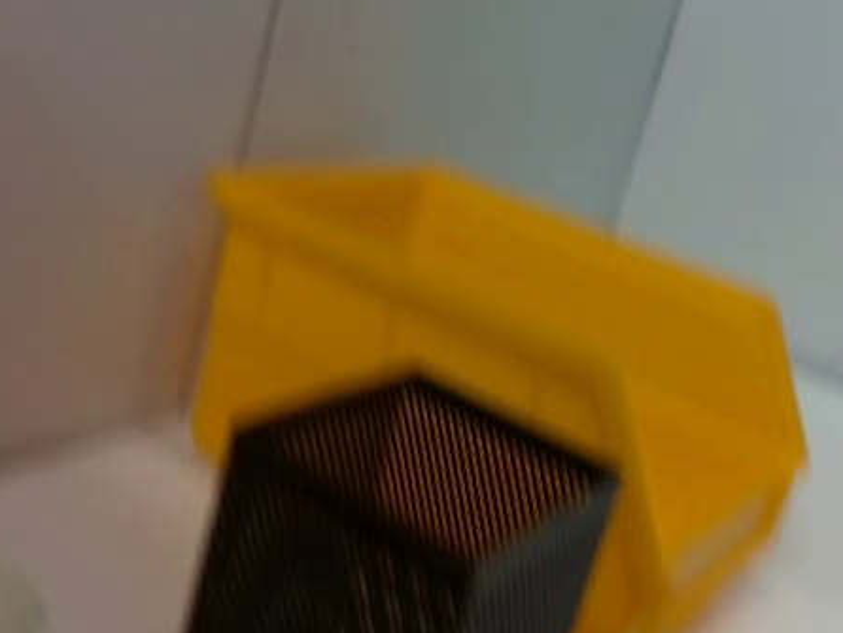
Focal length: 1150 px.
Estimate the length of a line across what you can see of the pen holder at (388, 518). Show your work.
Real size ≈ 9.8 cm
Opposite edges: (214, 514), (609, 514)
Size in pixels = 609 − 214 = 395 px
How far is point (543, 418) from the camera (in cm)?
37.1
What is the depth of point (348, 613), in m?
0.260
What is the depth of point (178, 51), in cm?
42.5
